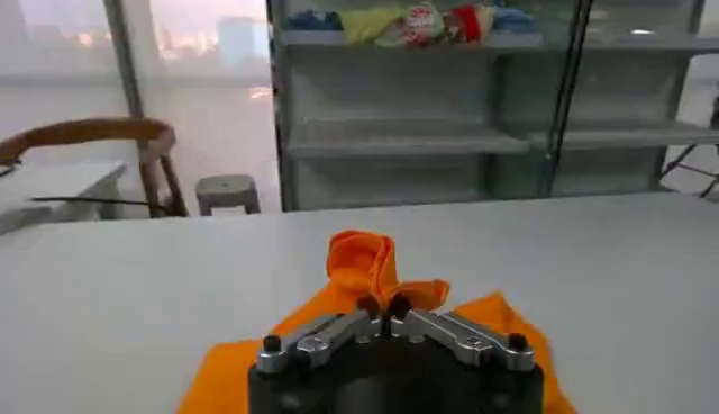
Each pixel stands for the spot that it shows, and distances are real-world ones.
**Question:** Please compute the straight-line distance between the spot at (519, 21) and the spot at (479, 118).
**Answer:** About 1.6 ft.

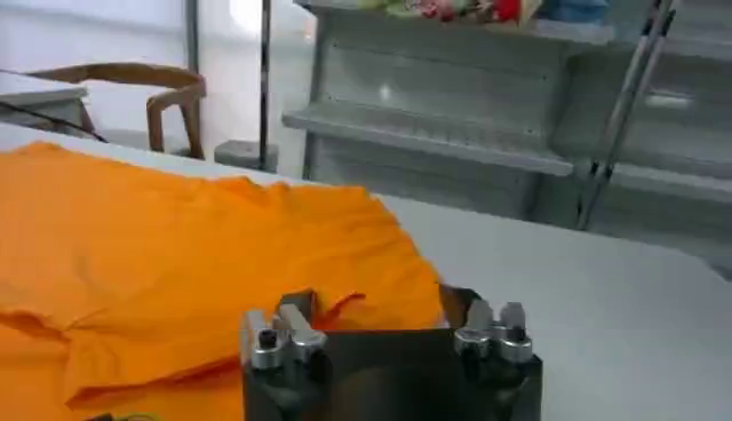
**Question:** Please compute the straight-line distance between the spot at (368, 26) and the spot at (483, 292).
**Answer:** About 4.3 ft.

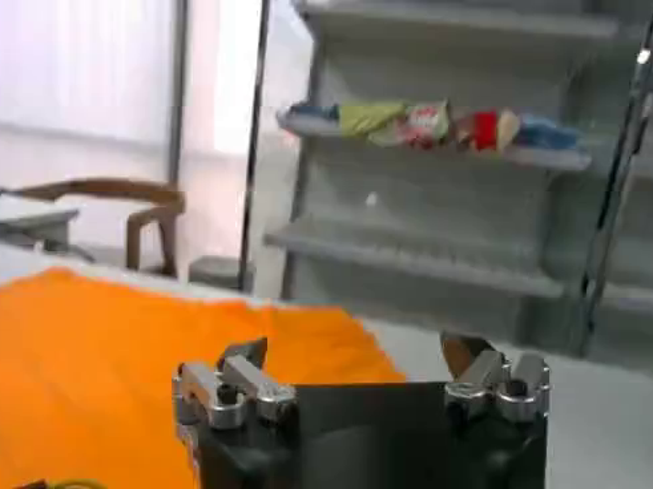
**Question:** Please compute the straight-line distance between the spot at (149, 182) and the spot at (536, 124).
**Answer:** About 5.2 ft.

